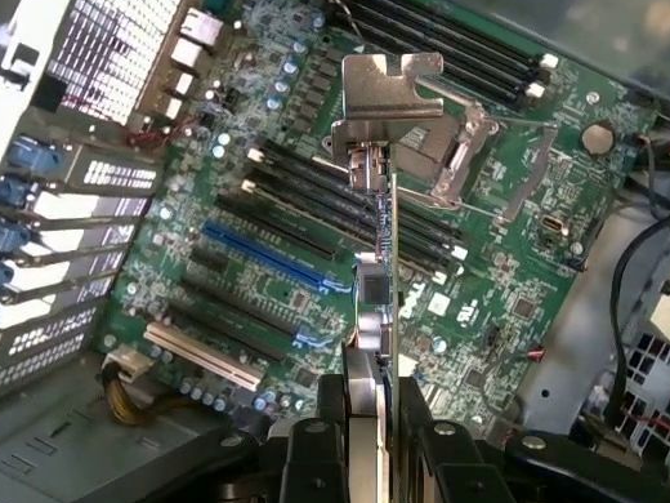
Estimate the real-world distance between point (213, 67) and point (378, 43). Reply in plain English.

4.5 inches or so.

distance camera point (338, 185)
Reply in plain English.

It's 13.4 inches away.

camera to point (172, 394) distance pls
Reply in plain English.

Looks like 14.1 inches.

How far off is point (378, 43) from whoever took this picture? Reply in plain English.

Point (378, 43) sits about 13.1 inches away.

From the camera's point of view, which is nearer: point (330, 443) or point (449, 146)? Reply in plain English.

The closer one is point (330, 443).

